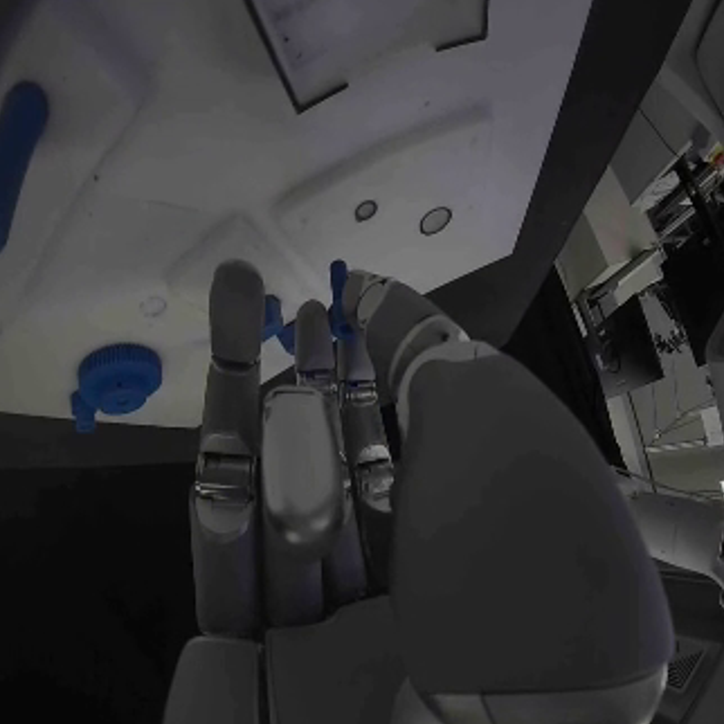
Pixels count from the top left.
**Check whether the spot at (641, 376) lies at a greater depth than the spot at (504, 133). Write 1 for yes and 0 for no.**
1

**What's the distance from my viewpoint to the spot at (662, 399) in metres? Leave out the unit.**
2.572

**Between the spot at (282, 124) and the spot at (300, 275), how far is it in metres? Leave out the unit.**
0.086

